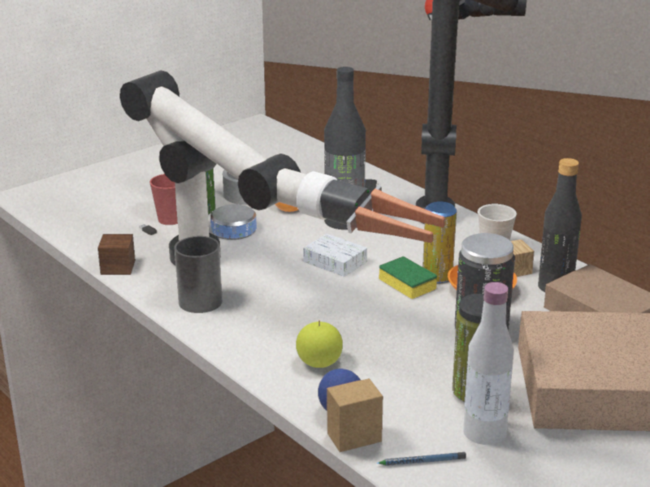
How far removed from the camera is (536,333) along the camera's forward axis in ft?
5.48

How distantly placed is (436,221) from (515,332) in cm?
27.0

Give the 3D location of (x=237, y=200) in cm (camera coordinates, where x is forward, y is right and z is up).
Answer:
(220.9, -17.0, 8.3)

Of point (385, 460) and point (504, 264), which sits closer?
point (385, 460)

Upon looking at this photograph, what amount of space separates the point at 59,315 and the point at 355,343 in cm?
93.6

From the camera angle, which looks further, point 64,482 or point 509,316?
point 64,482

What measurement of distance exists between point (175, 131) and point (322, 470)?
133.6 centimetres

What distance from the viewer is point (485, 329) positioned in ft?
4.87

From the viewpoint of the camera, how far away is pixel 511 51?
5.37m

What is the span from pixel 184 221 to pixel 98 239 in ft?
0.72

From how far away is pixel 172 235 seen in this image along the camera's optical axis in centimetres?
209.6

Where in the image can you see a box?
(595, 293)

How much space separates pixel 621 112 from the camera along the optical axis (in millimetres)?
5144

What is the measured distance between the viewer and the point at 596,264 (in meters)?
3.89

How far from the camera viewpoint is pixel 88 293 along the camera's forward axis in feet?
8.20

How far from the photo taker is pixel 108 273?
1966 mm

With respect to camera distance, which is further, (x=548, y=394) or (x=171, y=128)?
(x=171, y=128)

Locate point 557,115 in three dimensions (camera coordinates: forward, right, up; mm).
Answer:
(5110, 1050, 577)
